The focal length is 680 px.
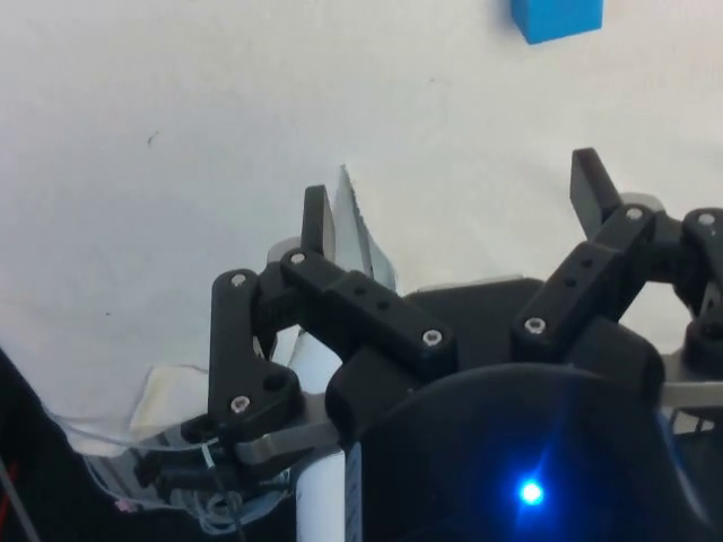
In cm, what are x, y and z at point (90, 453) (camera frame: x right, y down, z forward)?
(-32.7, 20.5, 83.2)

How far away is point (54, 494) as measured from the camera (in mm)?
1017

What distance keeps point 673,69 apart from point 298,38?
0.295m

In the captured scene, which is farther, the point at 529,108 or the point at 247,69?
the point at 529,108

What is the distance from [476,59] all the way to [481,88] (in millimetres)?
26

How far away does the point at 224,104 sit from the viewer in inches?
21.11

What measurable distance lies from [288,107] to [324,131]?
0.036m

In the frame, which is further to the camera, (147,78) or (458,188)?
(458,188)

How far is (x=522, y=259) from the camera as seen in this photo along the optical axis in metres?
0.671

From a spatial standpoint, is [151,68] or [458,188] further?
[458,188]

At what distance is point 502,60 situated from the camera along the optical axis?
0.529 m

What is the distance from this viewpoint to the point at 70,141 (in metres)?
0.549

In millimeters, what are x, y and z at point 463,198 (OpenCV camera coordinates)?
(90, -76, 615)

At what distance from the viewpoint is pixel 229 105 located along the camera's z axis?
53.7 centimetres

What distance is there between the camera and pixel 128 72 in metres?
0.514

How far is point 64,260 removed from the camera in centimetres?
63.1

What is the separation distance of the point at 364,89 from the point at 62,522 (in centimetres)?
80.9
